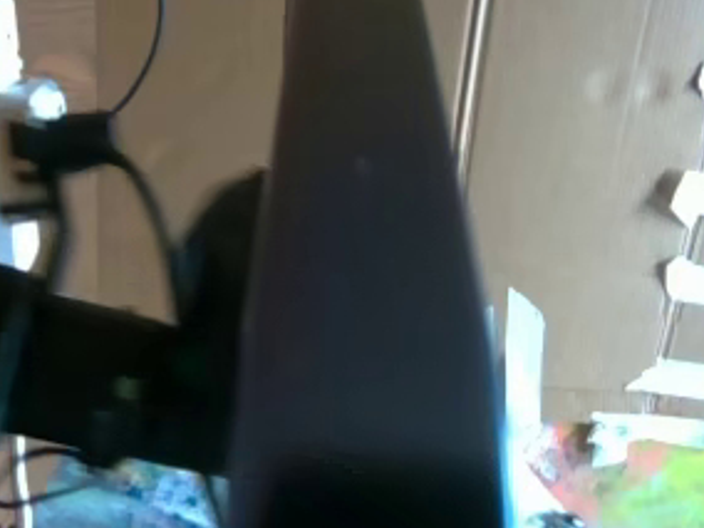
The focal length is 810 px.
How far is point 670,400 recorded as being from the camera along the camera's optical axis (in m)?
1.157

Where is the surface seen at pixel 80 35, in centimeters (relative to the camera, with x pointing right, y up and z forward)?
(-28.9, 24.1, 84.5)

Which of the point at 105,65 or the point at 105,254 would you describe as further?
the point at 105,254

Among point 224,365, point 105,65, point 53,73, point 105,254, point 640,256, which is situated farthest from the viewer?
point 640,256

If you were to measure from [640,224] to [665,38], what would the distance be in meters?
0.227

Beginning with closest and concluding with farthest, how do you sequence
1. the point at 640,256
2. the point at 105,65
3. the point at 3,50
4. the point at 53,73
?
the point at 3,50 < the point at 53,73 < the point at 105,65 < the point at 640,256

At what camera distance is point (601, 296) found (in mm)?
1094

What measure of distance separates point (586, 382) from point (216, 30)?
67.7cm

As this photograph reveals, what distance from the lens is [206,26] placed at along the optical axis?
932 millimetres

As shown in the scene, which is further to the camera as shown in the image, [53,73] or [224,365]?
[53,73]

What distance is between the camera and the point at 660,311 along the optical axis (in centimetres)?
110.9

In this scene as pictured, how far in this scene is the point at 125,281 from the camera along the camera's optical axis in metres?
1.015

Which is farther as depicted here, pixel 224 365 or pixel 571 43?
pixel 571 43

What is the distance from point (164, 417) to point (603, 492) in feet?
3.428

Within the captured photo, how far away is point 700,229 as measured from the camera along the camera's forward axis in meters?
1.074

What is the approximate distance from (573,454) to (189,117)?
2.343 feet

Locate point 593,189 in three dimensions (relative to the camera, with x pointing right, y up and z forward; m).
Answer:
(0.300, 0.092, 1.044)

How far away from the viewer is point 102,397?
289 millimetres

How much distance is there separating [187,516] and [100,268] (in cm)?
43.2

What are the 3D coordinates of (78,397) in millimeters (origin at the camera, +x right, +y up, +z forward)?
(-101, -49, 288)

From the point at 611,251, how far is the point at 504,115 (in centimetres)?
23.3

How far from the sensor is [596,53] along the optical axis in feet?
3.258

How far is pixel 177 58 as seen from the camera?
93.9cm
